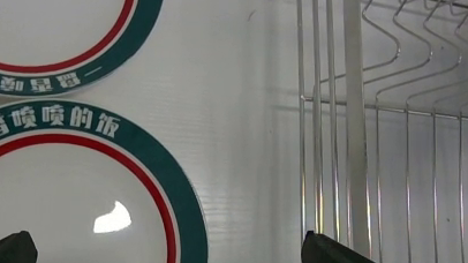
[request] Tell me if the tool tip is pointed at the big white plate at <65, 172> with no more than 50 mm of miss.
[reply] No
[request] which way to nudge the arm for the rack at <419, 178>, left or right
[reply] right
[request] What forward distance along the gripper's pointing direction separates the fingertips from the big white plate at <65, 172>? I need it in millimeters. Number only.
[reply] 121
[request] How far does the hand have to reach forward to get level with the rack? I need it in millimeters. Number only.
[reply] 180
